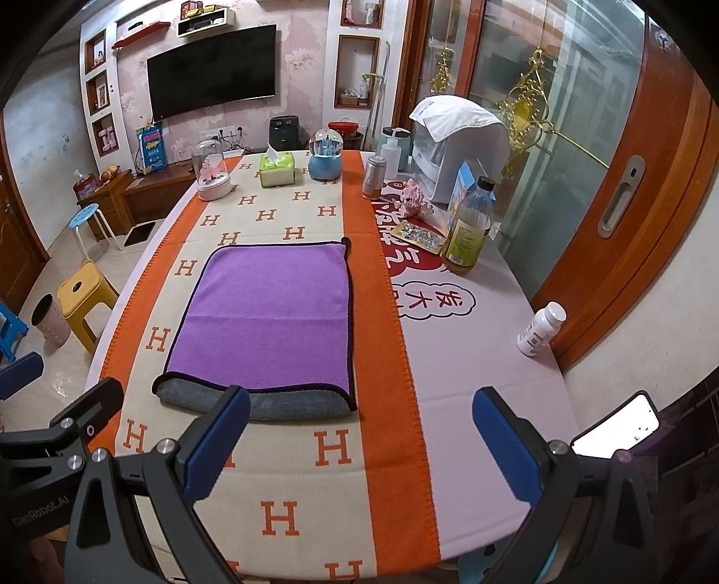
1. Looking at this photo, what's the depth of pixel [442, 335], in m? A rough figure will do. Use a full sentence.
The camera is separated from pixel [442, 335] by 0.44 meters.
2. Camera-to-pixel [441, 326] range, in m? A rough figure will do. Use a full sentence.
Relative to the camera, pixel [441, 326] sits at a depth of 0.45 meters.
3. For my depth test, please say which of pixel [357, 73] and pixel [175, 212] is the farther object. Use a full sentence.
Between pixel [357, 73] and pixel [175, 212], the object deeper in the scene is pixel [357, 73].
